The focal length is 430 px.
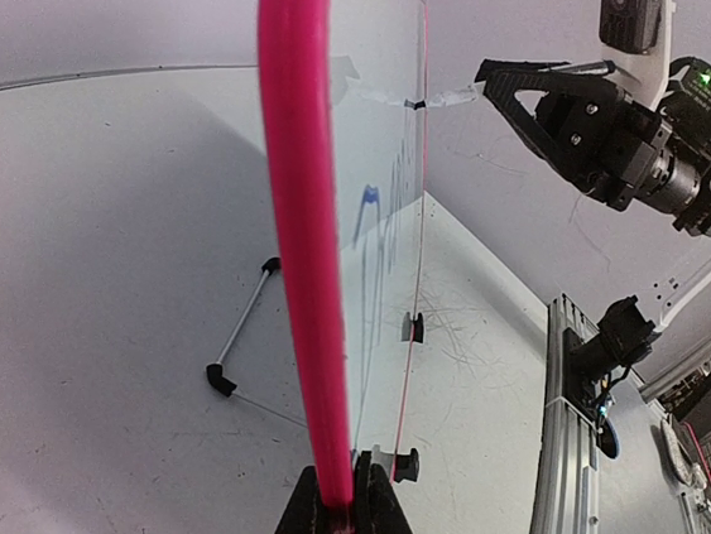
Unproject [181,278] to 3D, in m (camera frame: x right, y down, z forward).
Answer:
(-0.147, 0.010, 0.343)

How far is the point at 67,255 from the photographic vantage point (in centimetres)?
28.6

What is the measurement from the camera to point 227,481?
249mm

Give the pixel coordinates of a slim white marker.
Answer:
(446, 96)

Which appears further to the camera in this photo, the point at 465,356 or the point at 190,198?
the point at 465,356

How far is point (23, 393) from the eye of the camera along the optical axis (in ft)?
0.662

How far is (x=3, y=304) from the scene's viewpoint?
8.90 inches

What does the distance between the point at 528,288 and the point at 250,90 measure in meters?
0.638

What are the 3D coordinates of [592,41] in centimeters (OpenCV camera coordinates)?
(40.4, -37.9, 58.2)

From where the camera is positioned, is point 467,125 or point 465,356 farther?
point 467,125

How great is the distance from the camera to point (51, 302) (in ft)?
0.828

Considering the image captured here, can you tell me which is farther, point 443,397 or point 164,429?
point 443,397

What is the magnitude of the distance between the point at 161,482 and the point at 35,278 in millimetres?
173

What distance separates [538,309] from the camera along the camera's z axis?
731mm

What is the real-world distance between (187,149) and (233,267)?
0.597 feet

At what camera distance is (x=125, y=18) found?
446mm

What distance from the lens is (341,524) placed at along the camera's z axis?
0.074 meters

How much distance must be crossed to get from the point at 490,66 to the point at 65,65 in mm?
508
